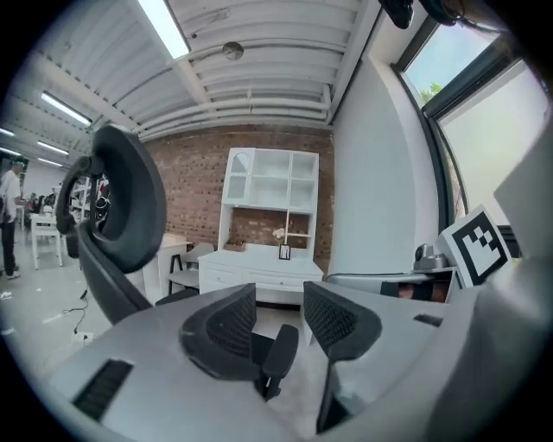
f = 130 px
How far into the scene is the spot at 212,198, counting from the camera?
Approximately 164 centimeters.
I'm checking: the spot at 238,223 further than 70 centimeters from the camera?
Yes
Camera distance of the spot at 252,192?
Roughly 140 centimeters.
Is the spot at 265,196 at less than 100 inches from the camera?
Yes
